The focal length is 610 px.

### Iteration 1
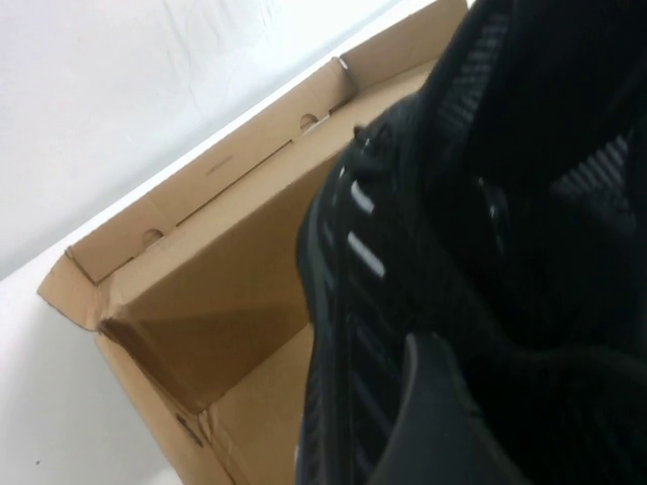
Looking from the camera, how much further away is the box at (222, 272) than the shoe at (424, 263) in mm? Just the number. 262
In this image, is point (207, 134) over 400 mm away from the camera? yes
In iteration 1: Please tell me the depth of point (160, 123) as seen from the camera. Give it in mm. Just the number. 646

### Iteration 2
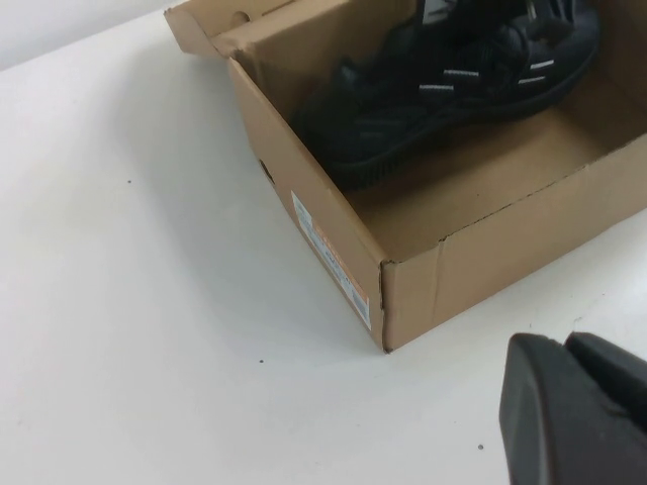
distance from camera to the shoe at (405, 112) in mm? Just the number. 458
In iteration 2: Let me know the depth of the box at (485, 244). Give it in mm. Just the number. 363

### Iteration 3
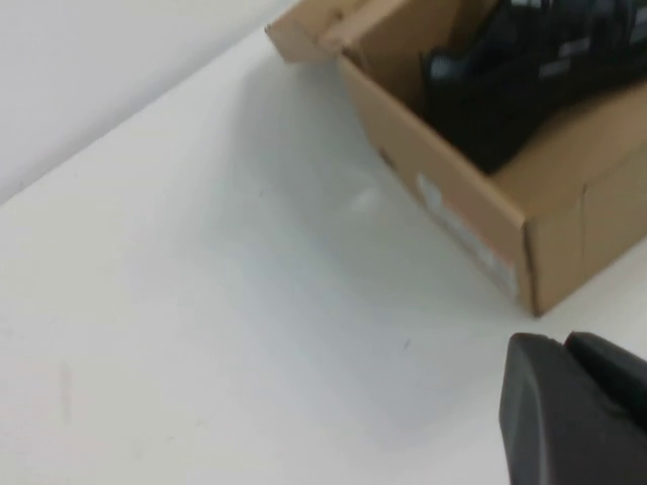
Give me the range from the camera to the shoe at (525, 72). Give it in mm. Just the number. 457
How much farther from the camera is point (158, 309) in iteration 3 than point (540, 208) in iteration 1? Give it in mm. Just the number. 413
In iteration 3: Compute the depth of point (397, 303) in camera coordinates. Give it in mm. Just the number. 482
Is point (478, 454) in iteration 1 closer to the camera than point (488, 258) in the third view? yes
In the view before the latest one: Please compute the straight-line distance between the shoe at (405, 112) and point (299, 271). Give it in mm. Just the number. 145
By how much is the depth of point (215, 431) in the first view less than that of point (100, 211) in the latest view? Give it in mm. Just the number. 231
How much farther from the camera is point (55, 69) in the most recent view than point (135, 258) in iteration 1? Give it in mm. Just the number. 115
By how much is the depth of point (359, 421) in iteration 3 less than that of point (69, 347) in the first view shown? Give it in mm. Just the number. 89
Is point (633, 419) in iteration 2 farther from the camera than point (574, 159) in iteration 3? no
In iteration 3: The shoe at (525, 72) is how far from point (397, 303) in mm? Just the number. 198
